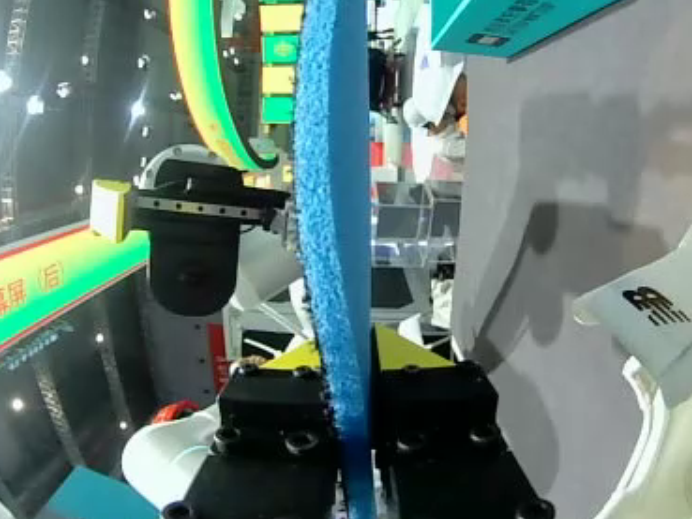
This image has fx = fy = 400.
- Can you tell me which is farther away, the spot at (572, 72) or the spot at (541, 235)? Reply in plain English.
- The spot at (541, 235) is more distant.
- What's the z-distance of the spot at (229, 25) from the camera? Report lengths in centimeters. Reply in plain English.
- The spot at (229, 25) sits about 658.9 centimetres away.
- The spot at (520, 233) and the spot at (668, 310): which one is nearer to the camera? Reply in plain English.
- Pretty sure it's the spot at (668, 310).
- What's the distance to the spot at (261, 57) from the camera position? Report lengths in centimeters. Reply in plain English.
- 672.1 centimetres or so.
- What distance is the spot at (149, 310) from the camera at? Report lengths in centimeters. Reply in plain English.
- Maybe 688.3 centimetres.
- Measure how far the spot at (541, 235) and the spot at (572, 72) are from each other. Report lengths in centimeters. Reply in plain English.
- Approximately 22.0 centimetres.
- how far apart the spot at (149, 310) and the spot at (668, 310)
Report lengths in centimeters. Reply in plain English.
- About 785.1 centimetres apart.
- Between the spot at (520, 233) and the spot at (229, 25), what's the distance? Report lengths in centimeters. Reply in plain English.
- I get 794.1 centimetres.
